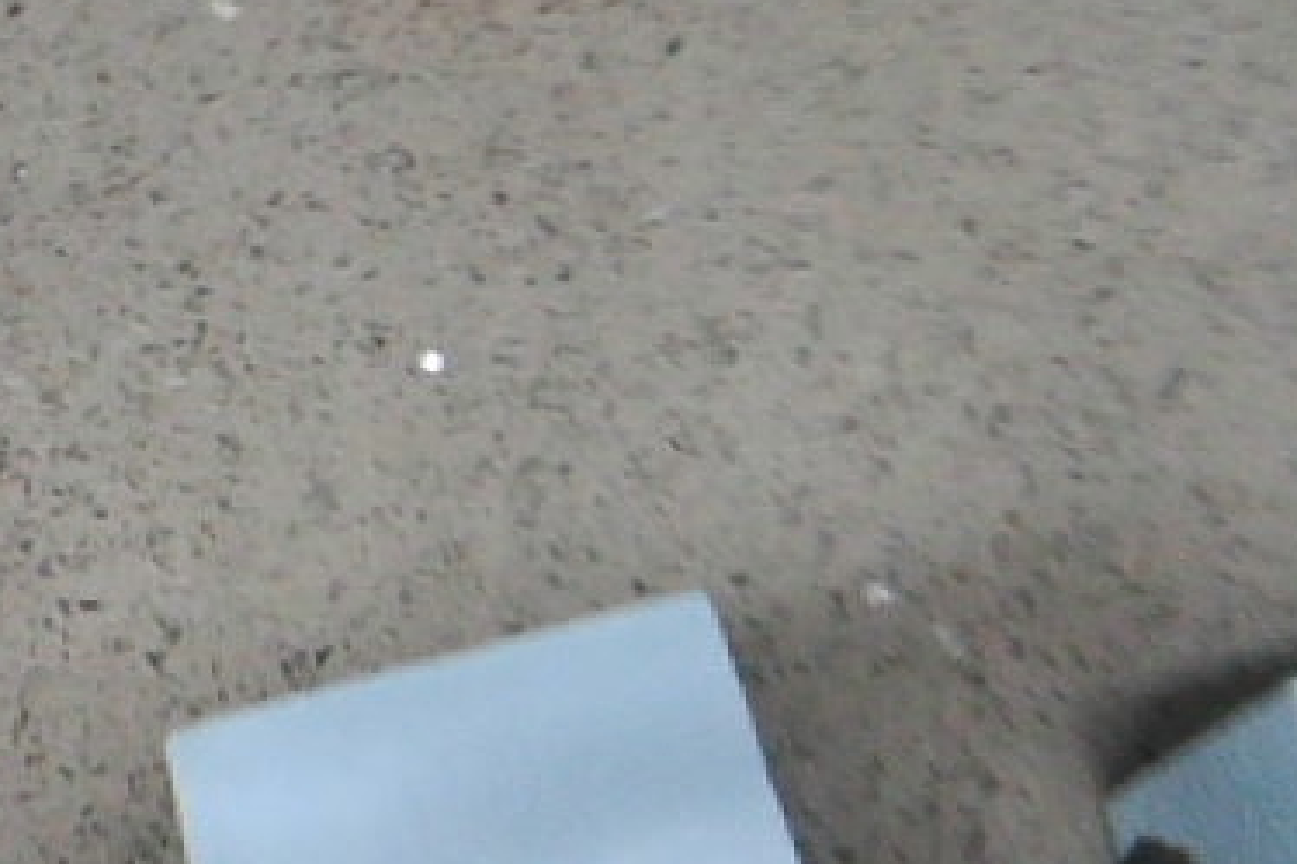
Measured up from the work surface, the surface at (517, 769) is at six centimetres.
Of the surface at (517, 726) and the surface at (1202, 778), the surface at (1202, 778) is lower.
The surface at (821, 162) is zero centimetres above the work surface.
